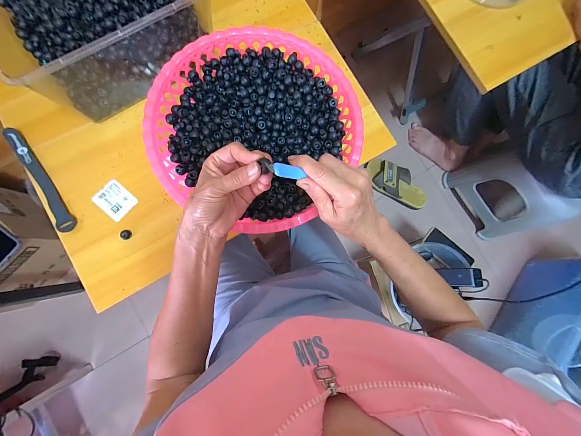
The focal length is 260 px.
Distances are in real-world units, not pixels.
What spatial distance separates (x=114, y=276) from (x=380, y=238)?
1.354ft

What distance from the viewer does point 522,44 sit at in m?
0.557

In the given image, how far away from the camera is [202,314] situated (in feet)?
1.035

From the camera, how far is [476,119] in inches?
32.58

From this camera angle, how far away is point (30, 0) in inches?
16.44

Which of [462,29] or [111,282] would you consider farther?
[462,29]

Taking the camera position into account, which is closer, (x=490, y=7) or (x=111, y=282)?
(x=111, y=282)

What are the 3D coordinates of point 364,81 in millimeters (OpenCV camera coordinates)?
(329, -611, 1146)

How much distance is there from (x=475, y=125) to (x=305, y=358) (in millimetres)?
958

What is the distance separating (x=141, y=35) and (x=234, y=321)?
1.535ft

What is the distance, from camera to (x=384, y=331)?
0.842ft

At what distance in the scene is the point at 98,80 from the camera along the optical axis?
1.353ft

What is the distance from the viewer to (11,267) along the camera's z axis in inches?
26.20

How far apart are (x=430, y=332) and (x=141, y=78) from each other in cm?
60.3

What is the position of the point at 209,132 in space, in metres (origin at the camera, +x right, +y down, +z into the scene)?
(-0.126, -0.132, 0.395)

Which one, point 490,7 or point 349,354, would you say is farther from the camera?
point 490,7

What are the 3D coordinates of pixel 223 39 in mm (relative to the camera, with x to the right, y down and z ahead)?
(-101, -270, 388)

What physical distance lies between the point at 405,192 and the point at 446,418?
0.913 m

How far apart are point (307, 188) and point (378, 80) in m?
1.061

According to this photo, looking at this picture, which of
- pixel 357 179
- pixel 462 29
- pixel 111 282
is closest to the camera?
pixel 357 179

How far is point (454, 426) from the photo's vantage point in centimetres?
15.9

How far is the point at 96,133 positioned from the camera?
0.446 meters

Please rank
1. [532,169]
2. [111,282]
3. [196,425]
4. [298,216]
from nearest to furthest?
1. [196,425]
2. [298,216]
3. [111,282]
4. [532,169]
